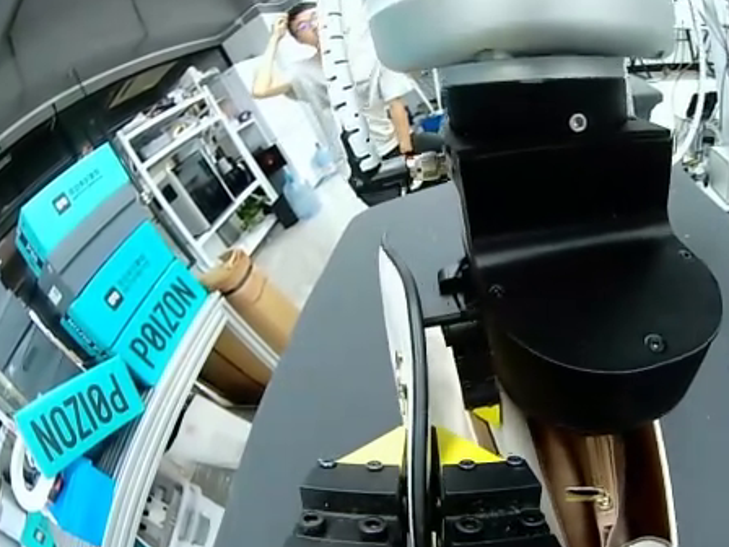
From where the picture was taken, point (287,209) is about 3.64 metres away.
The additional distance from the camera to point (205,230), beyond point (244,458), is 2.49 metres.
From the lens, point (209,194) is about 3.01 metres away.
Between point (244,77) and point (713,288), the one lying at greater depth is point (244,77).
